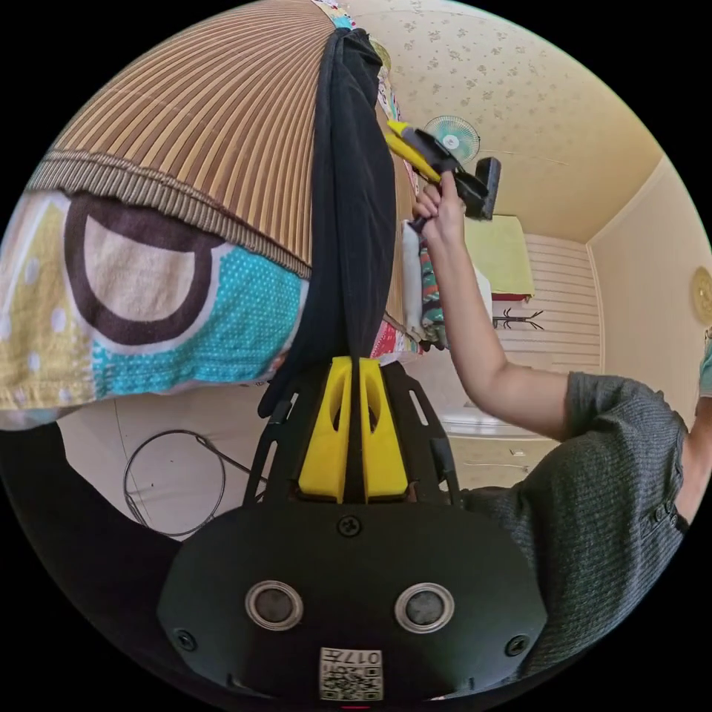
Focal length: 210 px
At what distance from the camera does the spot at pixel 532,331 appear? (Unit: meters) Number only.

2.126

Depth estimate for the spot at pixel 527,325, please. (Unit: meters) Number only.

2.140

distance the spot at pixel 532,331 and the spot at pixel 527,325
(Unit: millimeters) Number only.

115

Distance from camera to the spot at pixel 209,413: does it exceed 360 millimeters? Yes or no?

Yes

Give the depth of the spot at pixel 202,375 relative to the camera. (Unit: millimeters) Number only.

116

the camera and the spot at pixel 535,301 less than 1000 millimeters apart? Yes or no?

No

